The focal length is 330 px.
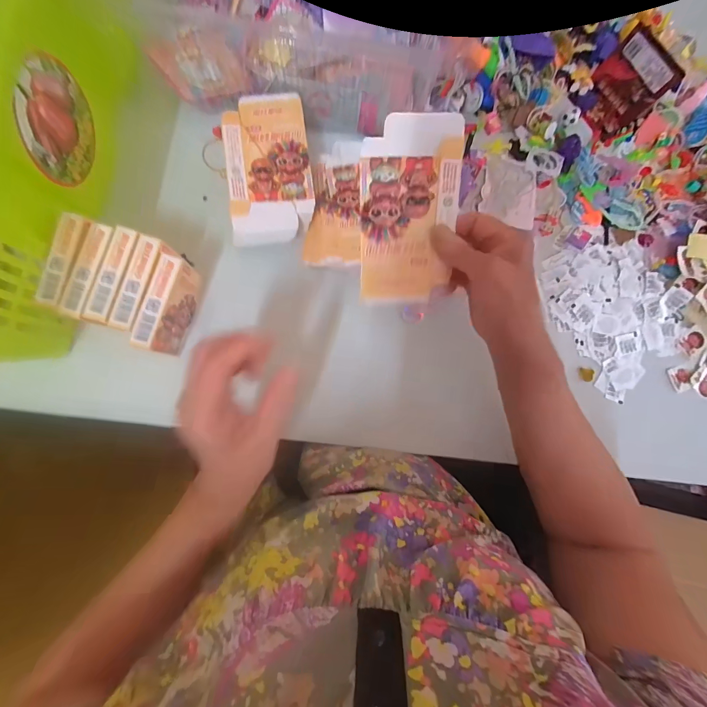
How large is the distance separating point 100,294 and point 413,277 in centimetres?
28.2

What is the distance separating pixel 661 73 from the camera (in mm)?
367

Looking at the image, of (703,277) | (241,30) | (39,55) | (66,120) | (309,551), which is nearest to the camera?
(309,551)

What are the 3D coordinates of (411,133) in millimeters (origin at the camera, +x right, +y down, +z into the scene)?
(45, -172, 259)

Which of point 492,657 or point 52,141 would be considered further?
point 52,141

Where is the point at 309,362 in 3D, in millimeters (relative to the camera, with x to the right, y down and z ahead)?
(-50, 10, 372)

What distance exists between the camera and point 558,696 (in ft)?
0.519

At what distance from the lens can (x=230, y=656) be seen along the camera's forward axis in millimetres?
177

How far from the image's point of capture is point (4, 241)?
24.9cm

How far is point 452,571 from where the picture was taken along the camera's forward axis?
0.757 ft

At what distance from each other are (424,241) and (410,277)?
0.106ft

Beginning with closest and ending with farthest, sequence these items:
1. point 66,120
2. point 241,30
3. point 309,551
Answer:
point 309,551, point 66,120, point 241,30

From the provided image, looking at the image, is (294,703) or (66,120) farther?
(66,120)

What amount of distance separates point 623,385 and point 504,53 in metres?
0.422

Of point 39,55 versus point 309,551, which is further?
point 39,55

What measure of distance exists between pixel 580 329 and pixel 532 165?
0.208 m

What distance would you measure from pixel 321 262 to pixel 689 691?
39.3 cm

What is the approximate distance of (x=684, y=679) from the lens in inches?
6.94

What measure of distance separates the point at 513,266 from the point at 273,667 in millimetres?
296

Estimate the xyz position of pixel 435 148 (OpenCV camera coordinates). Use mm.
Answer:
(65, -162, 261)

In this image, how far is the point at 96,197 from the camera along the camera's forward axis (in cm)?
36.4

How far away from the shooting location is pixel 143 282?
0.988ft

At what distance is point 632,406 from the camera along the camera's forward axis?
444mm
